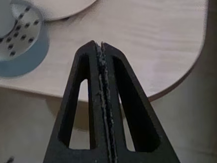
(1) For the log: distance between pixel column 10, row 133 and the drip tray at pixel column 11, row 44?
Solution: about 81.5 cm
(2) Depth of pixel column 82, row 138 from the viewer?
Solution: about 123.2 cm
(3) depth of the drip tray at pixel column 11, row 44
Solution: about 46.3 cm
(4) how far is pixel column 195, row 142 from pixel column 188, row 50 in real life
Solution: about 79.1 cm
(5) Nearer to camera: pixel column 195, row 142, or pixel column 38, row 38?
Solution: pixel column 38, row 38
(6) Which is further off, pixel column 21, row 54 or pixel column 78, row 24?
Solution: pixel column 78, row 24
